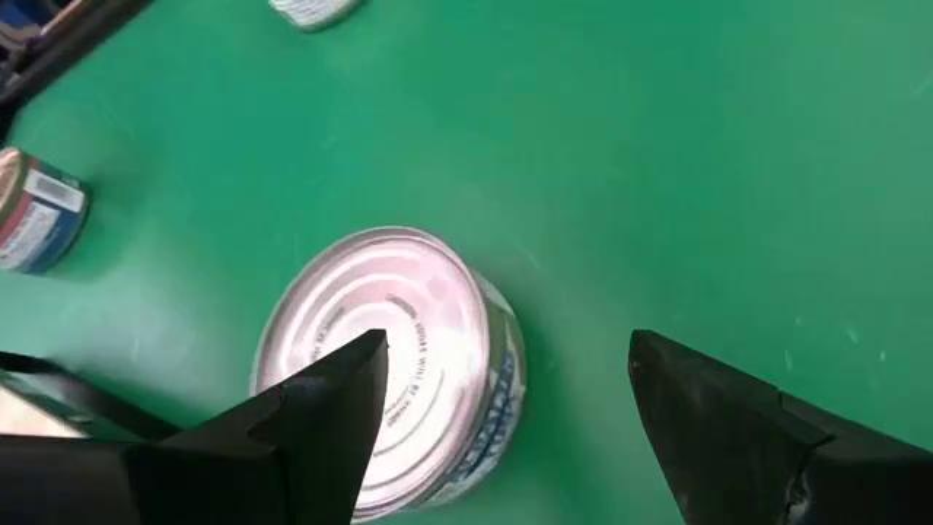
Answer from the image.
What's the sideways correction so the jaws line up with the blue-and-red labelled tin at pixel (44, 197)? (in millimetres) 300mm to the left
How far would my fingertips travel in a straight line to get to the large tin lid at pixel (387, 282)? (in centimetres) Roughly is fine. 5cm
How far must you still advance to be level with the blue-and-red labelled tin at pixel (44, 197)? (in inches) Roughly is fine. 9in
